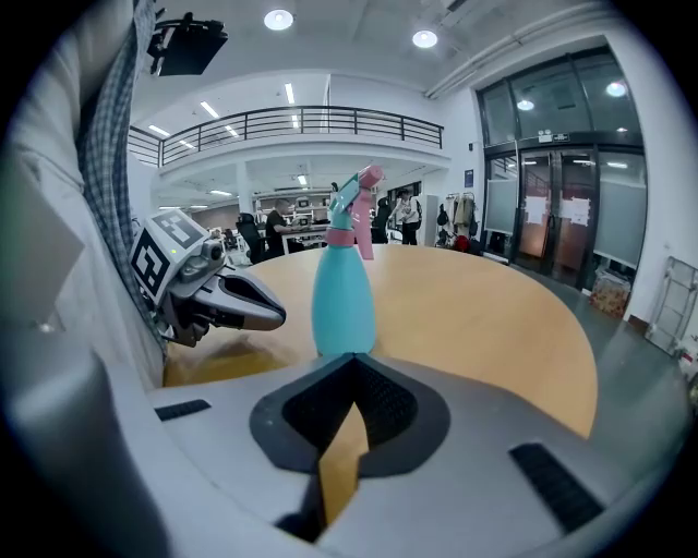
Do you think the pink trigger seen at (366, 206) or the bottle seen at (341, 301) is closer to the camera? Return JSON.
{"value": "pink trigger"}

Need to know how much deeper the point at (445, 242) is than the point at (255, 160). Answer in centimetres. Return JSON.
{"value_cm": 88}

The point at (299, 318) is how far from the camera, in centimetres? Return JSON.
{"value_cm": 26}

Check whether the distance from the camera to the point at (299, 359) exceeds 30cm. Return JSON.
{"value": false}

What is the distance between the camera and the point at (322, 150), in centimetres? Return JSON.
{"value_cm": 314}

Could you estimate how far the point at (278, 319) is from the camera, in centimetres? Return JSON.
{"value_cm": 17}

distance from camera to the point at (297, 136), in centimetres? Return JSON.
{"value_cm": 288}

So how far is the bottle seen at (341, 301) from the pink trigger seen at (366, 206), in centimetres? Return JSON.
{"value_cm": 10}

